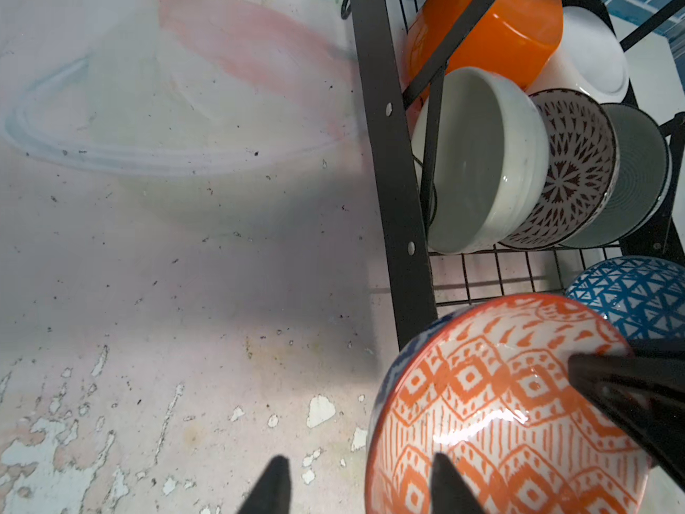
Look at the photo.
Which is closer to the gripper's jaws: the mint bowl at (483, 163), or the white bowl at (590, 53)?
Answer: the mint bowl
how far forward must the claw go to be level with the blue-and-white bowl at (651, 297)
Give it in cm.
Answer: 16.1 centimetres
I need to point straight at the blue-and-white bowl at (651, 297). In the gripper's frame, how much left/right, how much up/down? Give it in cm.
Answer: 22.1 centimetres to the right, 5.5 centimetres down
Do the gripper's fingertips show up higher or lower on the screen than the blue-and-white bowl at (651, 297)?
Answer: lower
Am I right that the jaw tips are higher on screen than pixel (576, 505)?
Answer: yes
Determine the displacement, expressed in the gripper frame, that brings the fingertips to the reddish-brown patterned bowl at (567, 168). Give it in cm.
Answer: 15.1 centimetres to the right, 2.8 centimetres up, 19.1 centimetres forward
